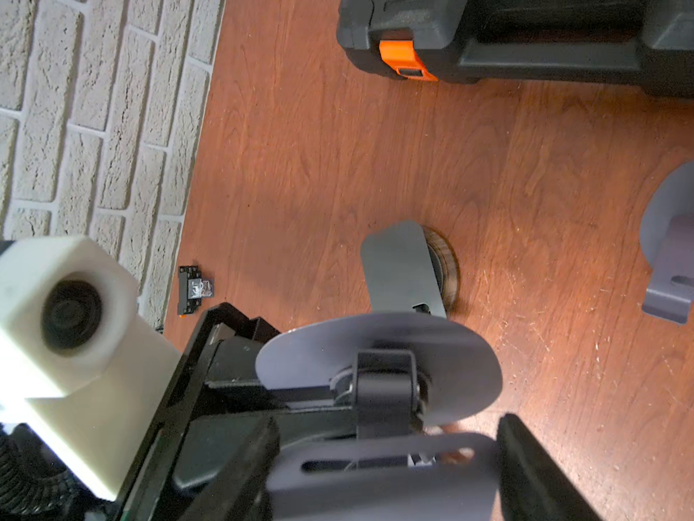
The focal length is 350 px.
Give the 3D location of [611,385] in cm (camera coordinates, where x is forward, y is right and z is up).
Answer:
(22.5, 18.2, -8.0)

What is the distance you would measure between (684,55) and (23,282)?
26.5cm

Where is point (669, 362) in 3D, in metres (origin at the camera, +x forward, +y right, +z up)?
(0.204, 0.206, -0.061)

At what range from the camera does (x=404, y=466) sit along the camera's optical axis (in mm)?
85

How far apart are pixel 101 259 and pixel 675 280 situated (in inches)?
10.11

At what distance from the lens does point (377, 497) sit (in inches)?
3.27

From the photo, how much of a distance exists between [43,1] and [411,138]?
0.53 meters

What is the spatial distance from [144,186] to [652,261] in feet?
2.33

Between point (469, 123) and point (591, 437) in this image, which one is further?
point (469, 123)

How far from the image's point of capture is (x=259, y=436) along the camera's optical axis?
0.09 m

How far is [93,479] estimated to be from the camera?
0.13 metres

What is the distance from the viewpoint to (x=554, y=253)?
24.8 cm

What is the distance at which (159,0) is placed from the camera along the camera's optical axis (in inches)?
22.69

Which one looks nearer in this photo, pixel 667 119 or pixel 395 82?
pixel 667 119

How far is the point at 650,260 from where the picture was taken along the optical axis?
0.21 meters

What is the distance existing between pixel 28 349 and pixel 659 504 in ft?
1.05

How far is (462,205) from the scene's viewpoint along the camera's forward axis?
0.975ft

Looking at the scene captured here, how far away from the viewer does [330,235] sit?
40.3 centimetres

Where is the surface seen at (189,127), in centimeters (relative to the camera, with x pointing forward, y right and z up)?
(66.1, -27.8, 22.5)

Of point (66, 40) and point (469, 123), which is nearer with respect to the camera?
point (469, 123)

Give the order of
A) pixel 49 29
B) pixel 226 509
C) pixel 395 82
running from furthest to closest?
pixel 49 29 > pixel 395 82 > pixel 226 509

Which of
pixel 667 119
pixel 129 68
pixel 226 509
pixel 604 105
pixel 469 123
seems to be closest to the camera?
pixel 226 509

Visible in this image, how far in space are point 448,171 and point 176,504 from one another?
275 millimetres
